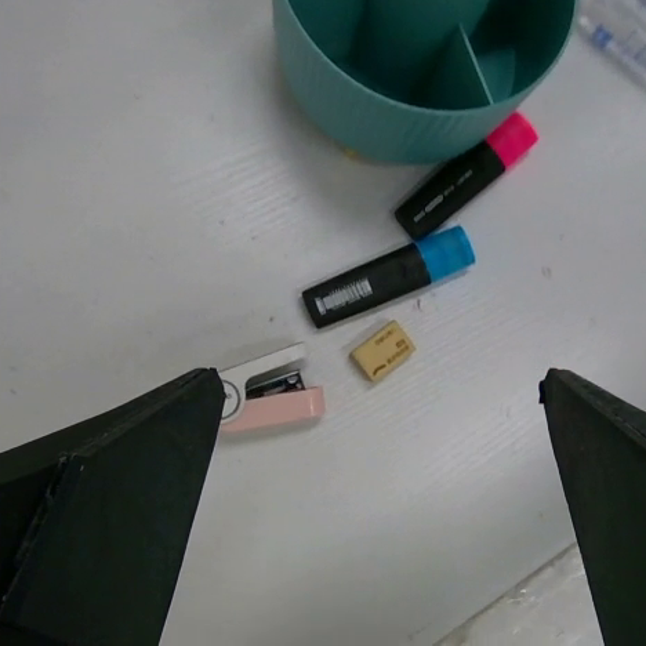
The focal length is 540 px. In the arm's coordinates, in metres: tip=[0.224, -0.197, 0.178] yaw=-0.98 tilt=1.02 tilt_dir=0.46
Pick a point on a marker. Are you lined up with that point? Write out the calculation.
Marker: pixel (449, 189)
Where the gripper would land if lowered vertically: (332, 384)
Error right in the image ≈ 0.067 m
Error up in the image ≈ 0.115 m
Image right, in the arm's axes = (cos(yaw), sin(yaw)) = (cos(-0.98), sin(-0.98)) = (0.557, -0.830)
Image up, in the arm's axes = (-sin(yaw), cos(yaw)) = (0.830, 0.557)
Move = error right × image right + error up × image up = 0.067 × (0.557, -0.830) + 0.115 × (0.830, 0.557) = (0.133, 0.008) m
Target = tip + move = (0.224, -0.197) + (0.133, 0.008) = (0.357, -0.189) m
Length of the move = √(0.133² + 0.008²) = 0.133 m
Lined up (within 0.02 m)? 0.133 ≥ 0.02, so no
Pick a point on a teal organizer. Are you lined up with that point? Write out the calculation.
Teal organizer: pixel (406, 72)
Where the gripper would land if lowered vertically: (332, 384)
Error right in the image ≈ 0.032 m
Error up in the image ≈ 0.162 m
Image right, in the arm's axes = (cos(yaw), sin(yaw)) = (cos(-0.98), sin(-0.98)) = (0.557, -0.830)
Image up, in the arm's axes = (-sin(yaw), cos(yaw)) = (0.830, 0.557)
Move = error right × image right + error up × image up = 0.032 × (0.557, -0.830) + 0.162 × (0.830, 0.557) = (0.152, 0.064) m
Target = tip + move = (0.224, -0.197) + (0.152, 0.064) = (0.376, -0.133) m
Length of the move = √(0.152² + 0.064²) = 0.165 m
Lined up (within 0.02 m)? 0.165 ≥ 0.02, so no
